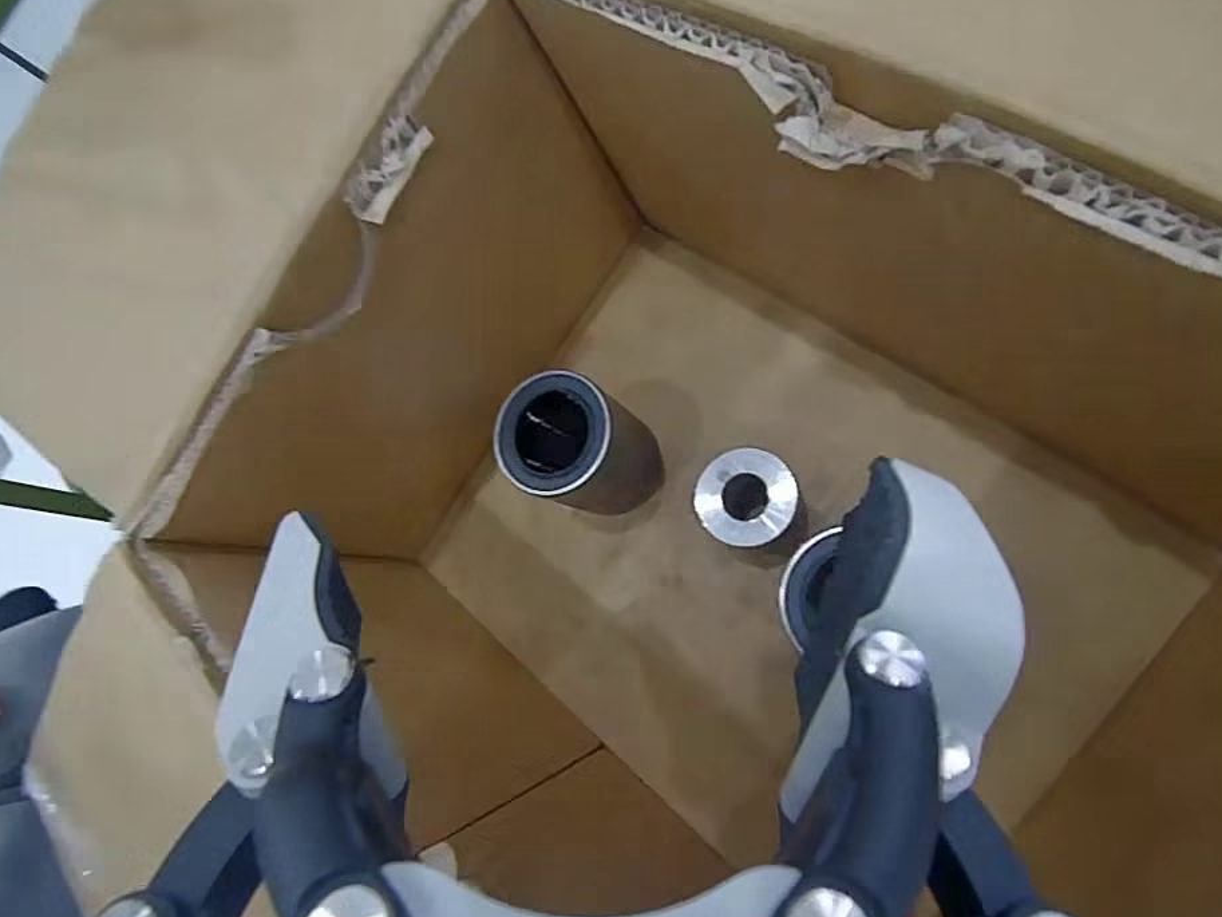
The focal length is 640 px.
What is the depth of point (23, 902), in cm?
49.7
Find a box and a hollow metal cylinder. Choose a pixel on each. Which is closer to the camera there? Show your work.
Box: pixel (1071, 170), depth ~ 12.3 cm
Hollow metal cylinder: pixel (619, 465), depth ~ 25.6 cm
Depths: 12.3 < 25.6
Closer: box
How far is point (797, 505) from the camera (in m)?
0.238
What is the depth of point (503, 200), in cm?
24.7
